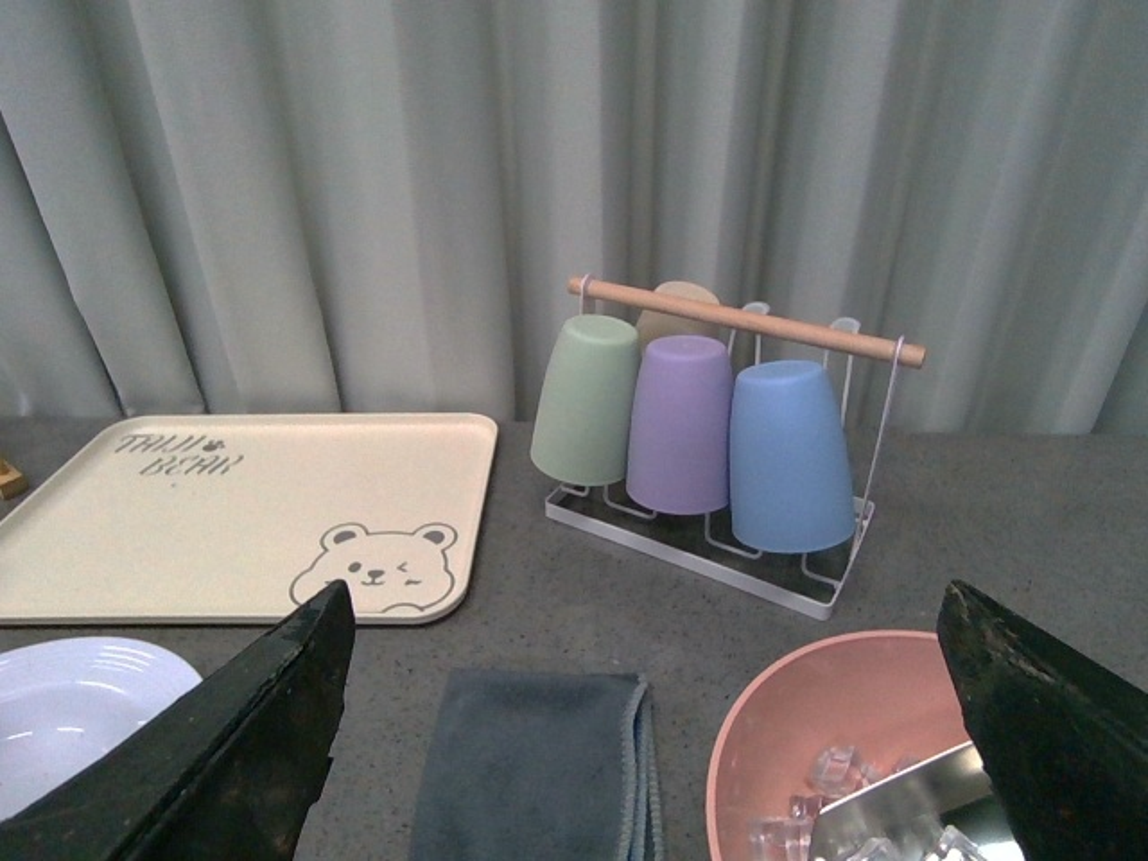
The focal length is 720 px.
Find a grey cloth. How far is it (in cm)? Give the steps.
Position in the image: (530, 763)
Edge pixels: (424, 765), (655, 765)
Size in the image = 655 - 424 = 231 px
Actual size ≈ 12.2 cm
Distance from the camera = focal length × actual size / size in the image = 720 × 12.2 / 231 = 38.0 cm
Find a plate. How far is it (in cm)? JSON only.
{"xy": [72, 689], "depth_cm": 41.8}
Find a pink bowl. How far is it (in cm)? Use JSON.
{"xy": [843, 734], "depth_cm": 33.8}
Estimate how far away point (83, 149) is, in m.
0.576
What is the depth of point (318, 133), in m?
0.590
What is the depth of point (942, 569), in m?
0.517
